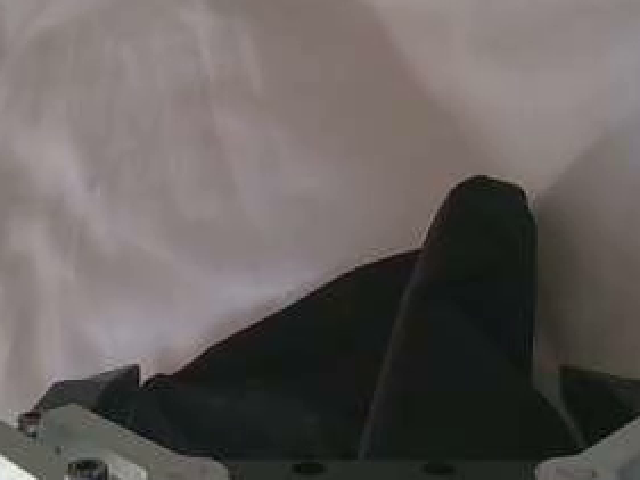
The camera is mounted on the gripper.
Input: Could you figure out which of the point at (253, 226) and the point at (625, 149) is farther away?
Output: point at (253, 226)
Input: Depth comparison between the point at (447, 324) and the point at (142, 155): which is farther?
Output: point at (142, 155)
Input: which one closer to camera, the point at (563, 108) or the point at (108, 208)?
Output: point at (563, 108)
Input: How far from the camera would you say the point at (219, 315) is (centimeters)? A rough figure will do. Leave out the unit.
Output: 29
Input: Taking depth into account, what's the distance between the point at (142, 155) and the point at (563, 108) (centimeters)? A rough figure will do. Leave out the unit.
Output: 22
